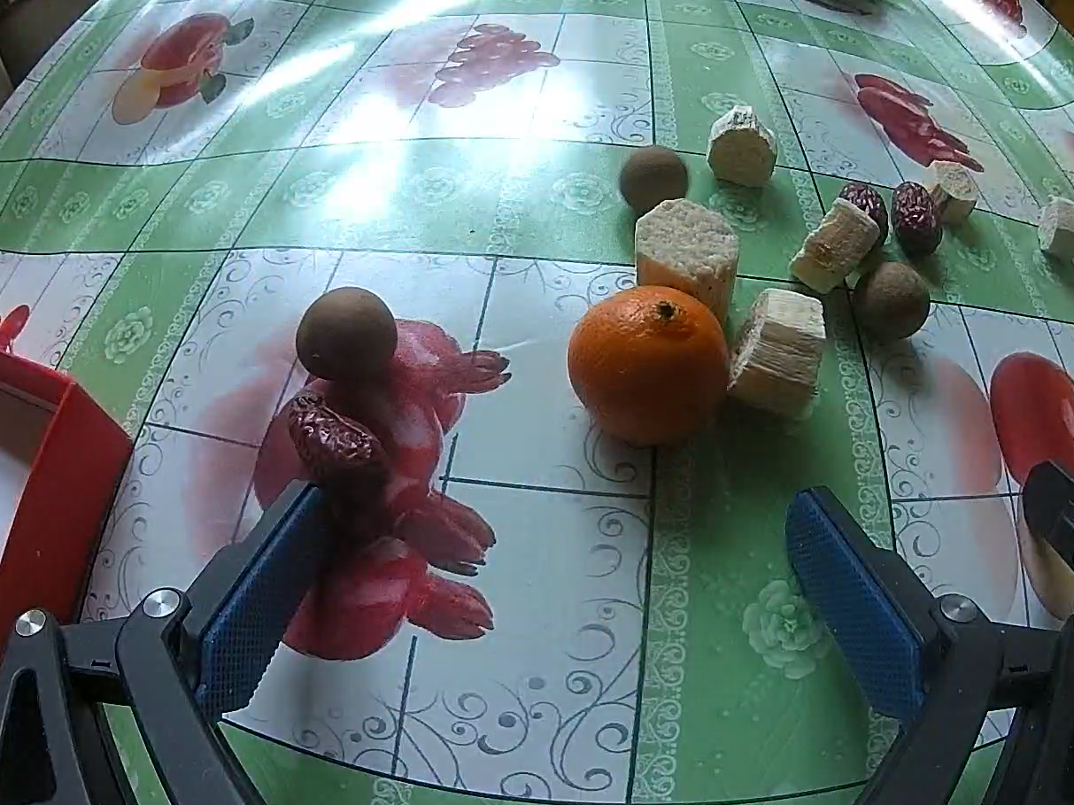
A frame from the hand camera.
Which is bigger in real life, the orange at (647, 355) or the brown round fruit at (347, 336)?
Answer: orange
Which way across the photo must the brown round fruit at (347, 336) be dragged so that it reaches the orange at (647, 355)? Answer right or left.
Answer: right
